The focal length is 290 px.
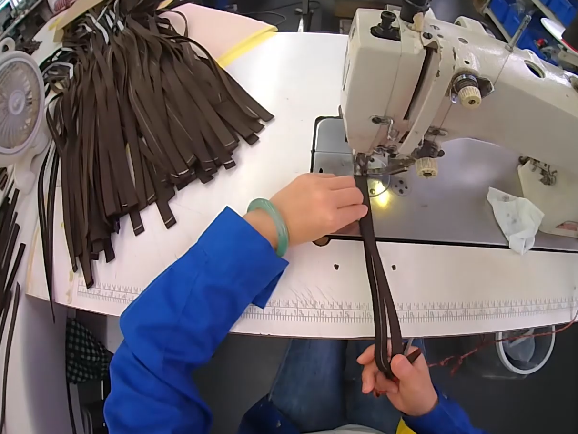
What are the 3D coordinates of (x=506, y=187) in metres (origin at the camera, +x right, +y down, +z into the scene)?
(0.328, -0.056, 0.357)

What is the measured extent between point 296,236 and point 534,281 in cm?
33.5

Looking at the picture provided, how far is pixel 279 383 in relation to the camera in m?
0.46

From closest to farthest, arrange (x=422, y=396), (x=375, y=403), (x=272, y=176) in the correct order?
(x=422, y=396) → (x=272, y=176) → (x=375, y=403)

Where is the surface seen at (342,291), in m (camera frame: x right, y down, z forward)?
(0.059, 0.083, 0.315)

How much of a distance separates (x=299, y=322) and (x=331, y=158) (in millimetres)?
212

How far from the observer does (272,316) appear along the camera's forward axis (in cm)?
31.0

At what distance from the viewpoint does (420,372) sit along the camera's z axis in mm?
258

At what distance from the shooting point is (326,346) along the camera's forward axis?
1.606 ft

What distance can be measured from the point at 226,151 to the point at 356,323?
265 millimetres

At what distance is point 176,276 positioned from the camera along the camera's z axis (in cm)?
27.6

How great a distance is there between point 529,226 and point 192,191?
474 millimetres

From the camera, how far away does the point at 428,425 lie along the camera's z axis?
25.2 centimetres

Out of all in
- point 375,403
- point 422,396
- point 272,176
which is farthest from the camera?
point 375,403

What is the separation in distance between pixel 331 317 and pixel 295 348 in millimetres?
233

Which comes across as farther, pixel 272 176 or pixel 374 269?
pixel 272 176

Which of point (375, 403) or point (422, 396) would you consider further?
point (375, 403)

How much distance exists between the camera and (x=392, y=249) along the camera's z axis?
329 millimetres

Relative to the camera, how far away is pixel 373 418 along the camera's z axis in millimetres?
395

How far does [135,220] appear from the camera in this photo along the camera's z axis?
1.187ft

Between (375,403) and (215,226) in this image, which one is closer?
(215,226)

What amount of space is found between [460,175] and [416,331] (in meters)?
0.23

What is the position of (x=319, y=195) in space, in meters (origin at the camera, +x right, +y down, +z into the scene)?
(0.029, -0.021, 0.283)
